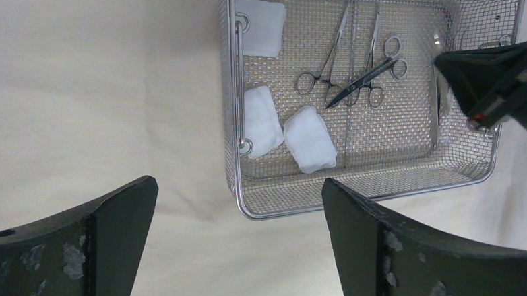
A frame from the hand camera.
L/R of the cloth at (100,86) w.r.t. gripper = left
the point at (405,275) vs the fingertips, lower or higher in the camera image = lower
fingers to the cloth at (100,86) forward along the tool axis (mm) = 141
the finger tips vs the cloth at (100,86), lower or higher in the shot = lower
